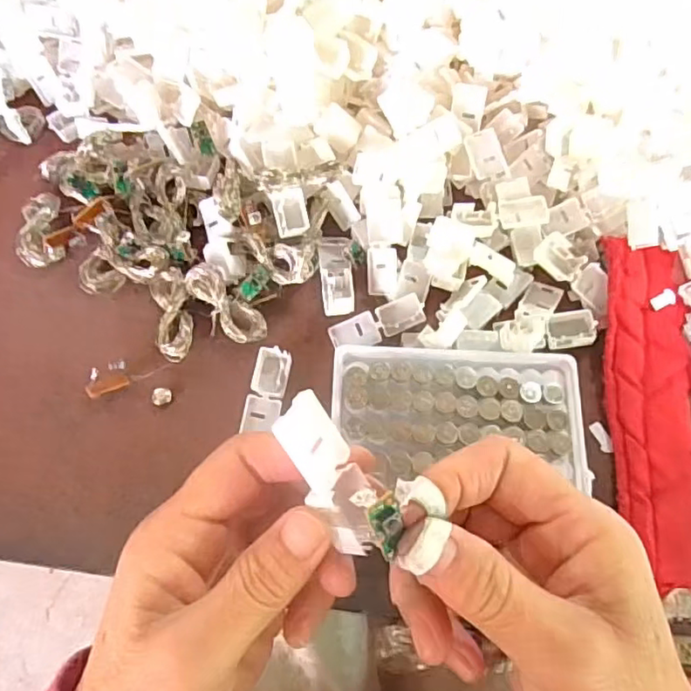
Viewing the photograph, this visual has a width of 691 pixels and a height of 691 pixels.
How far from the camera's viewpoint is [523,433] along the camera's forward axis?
1.002ft

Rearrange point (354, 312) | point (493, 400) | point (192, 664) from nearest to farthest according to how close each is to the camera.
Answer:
point (192, 664)
point (493, 400)
point (354, 312)

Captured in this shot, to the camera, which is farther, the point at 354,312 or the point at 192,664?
the point at 354,312

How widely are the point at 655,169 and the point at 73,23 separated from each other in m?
0.392

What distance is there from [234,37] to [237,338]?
189 mm

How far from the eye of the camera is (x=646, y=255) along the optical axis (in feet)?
1.168

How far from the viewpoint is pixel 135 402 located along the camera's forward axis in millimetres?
338

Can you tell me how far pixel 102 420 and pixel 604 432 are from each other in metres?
0.278

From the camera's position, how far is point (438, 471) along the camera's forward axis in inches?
7.45

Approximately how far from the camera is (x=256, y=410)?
0.330 metres

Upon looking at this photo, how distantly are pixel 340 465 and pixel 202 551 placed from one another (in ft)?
0.179

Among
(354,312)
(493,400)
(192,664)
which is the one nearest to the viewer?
(192,664)

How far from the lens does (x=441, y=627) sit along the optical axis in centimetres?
18.9

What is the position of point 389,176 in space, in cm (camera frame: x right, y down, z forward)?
(2.7, -10.3, 36.3)

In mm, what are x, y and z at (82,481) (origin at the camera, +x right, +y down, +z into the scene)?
(-142, 73, 322)

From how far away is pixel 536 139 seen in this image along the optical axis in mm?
379

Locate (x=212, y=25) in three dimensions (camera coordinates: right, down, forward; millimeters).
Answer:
(-83, -198, 369)

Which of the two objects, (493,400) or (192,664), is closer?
(192,664)

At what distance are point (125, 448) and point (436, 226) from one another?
0.216m

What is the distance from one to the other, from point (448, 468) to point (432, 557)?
0.029 meters

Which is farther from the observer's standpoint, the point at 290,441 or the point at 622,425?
the point at 622,425

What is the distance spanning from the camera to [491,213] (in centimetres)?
36.4

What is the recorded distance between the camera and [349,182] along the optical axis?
365 mm
